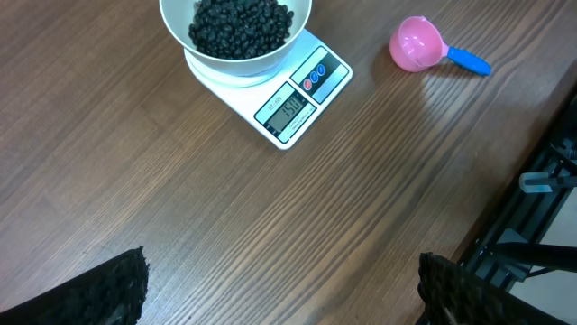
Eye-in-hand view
<question>Please give the horizontal and the vertical move that line up the jaws with the white bowl @ (173, 13). Answer in a sentence.</question>
<answer>Aligning the claw with the white bowl @ (173, 13) in the gripper frame takes 13.2 cm to the left and 8.0 cm up.</answer>
<question>Would a 70 cm advance of the TCP along its approach vector fall short of the scoop @ (417, 46)? True or false?</question>
<answer>false</answer>
<question>remaining end effector advance to the white bowl @ (173, 13)? Answer in a sentence.</question>
<answer>To be level with the white bowl @ (173, 13), the gripper must still advance 30.0 cm.</answer>
<question>For a straight-on approach to the scoop @ (417, 46), what lateral and vertical repositioning does the gripper need first? Answer in a sentence.</question>
<answer>Aiming the tool tip at the scoop @ (417, 46) without moving forward requires 18.5 cm to the right and 3.9 cm up.</answer>
<question>Relative to my gripper, is the scale @ (281, 97) on the left or the right? Answer in a sentence.</question>
<answer>For alignment with the scale @ (281, 97), the direction of travel is left.</answer>
